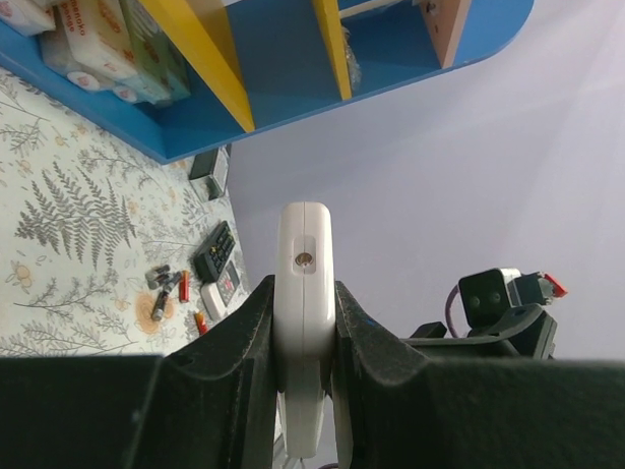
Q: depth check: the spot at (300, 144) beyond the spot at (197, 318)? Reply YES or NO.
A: YES
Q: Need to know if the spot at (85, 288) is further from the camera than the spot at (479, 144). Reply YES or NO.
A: NO
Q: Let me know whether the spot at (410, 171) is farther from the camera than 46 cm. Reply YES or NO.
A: YES
